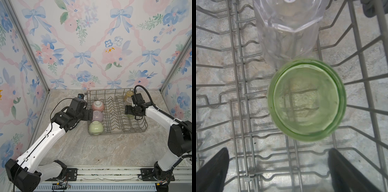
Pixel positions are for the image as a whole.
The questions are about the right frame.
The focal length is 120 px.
The horizontal offset in the image from the tool tip to the green tumbler at 306,99 is 2 inches to the right.
The gripper's remaining advance to be level with the green tumbler at 306,99 is 4 inches.
